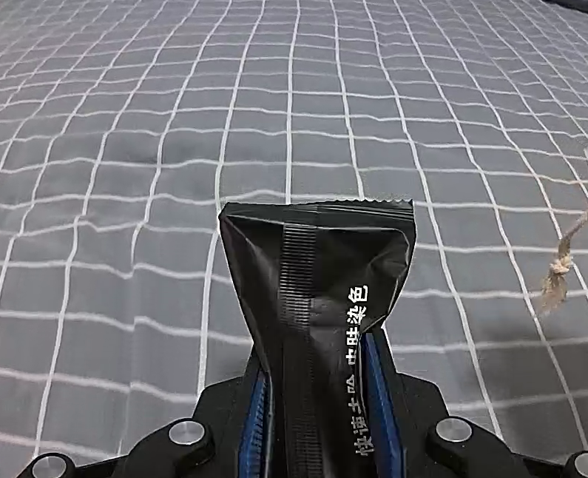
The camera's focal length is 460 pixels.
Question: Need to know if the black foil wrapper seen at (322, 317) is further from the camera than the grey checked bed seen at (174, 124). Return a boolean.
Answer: false

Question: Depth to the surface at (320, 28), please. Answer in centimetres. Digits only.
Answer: 52.1

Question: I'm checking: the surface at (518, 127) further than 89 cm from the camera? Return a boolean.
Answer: false

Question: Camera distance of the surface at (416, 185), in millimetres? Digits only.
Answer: 316

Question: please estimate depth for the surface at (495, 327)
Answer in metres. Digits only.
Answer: 0.240

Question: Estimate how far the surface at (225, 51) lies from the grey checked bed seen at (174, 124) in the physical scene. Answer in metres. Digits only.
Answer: 0.156

